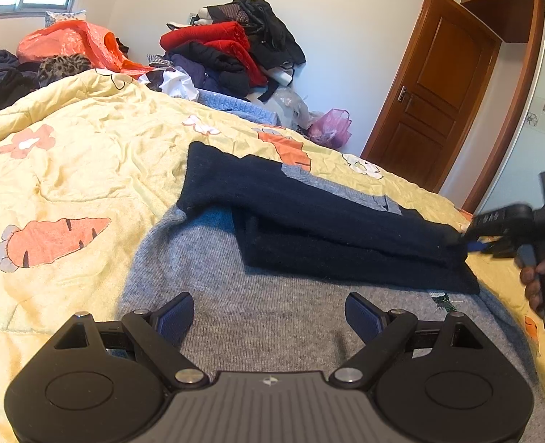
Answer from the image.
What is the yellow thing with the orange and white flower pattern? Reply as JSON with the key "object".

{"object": "bed sheet"}

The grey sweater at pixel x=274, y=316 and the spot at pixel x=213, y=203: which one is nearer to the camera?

grey sweater at pixel x=274, y=316

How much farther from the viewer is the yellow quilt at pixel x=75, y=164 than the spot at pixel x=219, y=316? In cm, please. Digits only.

7.5

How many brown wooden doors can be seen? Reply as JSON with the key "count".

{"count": 1}

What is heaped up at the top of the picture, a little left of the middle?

It is a pile of clothes and fabric.

